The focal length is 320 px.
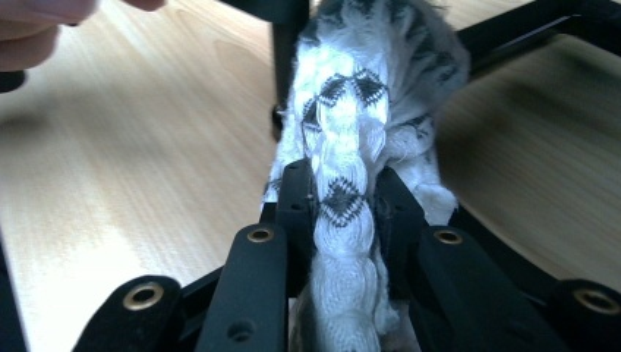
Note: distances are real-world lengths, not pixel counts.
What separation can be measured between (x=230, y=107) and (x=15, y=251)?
0.358 ft

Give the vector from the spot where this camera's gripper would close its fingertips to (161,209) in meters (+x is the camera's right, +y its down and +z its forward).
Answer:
(-0.071, 0.005, 0.021)

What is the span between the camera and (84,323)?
106mm

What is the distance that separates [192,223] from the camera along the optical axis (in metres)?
0.129

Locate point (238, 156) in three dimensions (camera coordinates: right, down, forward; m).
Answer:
(-0.034, -0.010, 0.151)

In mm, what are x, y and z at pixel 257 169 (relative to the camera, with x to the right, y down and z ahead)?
(-24, -3, 146)

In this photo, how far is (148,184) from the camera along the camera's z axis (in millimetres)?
141

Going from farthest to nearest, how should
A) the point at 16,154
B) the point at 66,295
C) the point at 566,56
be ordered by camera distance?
1. the point at 566,56
2. the point at 16,154
3. the point at 66,295

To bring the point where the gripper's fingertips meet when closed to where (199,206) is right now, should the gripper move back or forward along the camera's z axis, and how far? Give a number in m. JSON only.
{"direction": "forward", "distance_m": 0.022}

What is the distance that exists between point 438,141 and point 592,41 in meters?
0.156

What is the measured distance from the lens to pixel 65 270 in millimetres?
117

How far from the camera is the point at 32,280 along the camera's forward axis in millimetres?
115

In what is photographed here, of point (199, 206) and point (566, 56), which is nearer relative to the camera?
point (199, 206)

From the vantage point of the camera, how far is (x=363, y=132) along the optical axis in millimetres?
82

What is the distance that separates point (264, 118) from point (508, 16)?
0.178 metres

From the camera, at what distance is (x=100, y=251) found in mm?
122

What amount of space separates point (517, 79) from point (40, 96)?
0.277 m

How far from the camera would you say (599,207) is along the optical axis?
0.133m

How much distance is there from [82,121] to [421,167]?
0.171 metres

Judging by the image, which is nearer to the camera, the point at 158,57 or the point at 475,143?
the point at 475,143

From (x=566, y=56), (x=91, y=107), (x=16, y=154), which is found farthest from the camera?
(x=566, y=56)

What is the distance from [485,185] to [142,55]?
8.41 inches

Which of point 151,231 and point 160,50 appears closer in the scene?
point 151,231

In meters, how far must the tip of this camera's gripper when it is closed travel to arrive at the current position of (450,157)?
0.071

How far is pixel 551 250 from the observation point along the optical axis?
12.1 centimetres

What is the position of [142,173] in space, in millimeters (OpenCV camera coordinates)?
(-76, -1, 145)

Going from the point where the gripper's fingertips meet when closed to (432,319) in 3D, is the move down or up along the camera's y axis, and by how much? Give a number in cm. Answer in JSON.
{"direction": "down", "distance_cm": 2.0}
